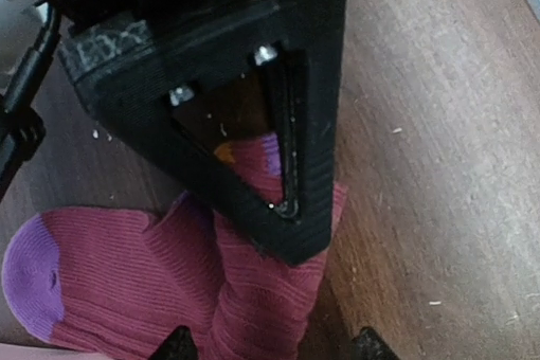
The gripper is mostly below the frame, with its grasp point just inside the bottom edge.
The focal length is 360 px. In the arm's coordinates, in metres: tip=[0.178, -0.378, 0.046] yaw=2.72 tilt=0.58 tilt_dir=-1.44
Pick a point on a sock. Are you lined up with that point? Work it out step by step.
Sock: at (106, 282)
Going straight down, the gripper lands at: (290, 325)
Offset right in the picture ≈ -0.096 m
Offset up in the picture ≈ -0.001 m
Picture right, in the arm's axes = (cos(yaw), sin(yaw)) = (cos(2.72), sin(2.72)) = (-0.912, 0.409)
Picture up, in the arm's axes = (-sin(yaw), cos(yaw)) = (-0.409, -0.912)
Move = offset right × picture right + offset up × picture up = -0.096 × (-0.912, 0.409) + (-0.001) × (-0.409, -0.912) = (0.088, -0.038) m
Target = tip + move = (0.178, -0.378) + (0.088, -0.038) = (0.266, -0.416) m
Length of the move = √(0.088² + (-0.038)²) = 0.096 m
Lined up (within 0.02 m)? 0.096 ≥ 0.02, so no
